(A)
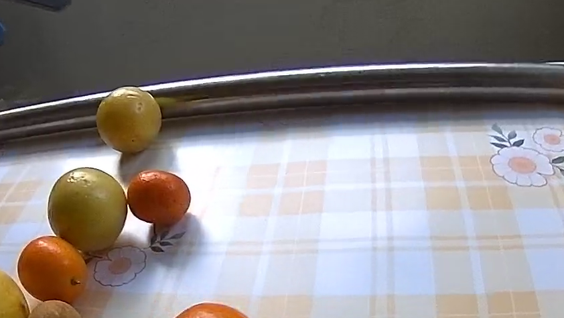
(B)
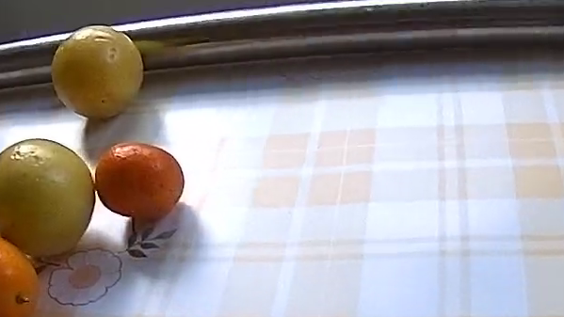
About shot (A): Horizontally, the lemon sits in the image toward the left.
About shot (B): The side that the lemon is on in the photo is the left.
